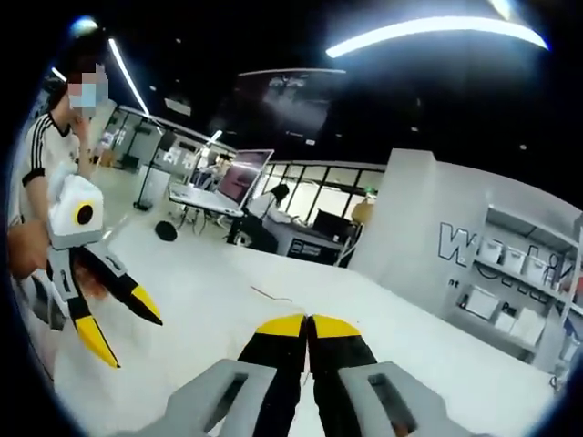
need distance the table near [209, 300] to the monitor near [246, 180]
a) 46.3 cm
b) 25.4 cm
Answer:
a
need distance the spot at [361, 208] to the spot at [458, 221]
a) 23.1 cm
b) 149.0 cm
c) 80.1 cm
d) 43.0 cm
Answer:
b
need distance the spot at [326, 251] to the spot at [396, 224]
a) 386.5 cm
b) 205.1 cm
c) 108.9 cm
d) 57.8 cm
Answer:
c
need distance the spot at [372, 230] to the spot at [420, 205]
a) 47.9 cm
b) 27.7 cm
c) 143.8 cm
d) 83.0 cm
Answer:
d
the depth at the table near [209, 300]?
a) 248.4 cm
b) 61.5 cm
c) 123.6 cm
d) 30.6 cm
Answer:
d
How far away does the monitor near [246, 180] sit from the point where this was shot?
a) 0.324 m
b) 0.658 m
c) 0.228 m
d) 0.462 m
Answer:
b
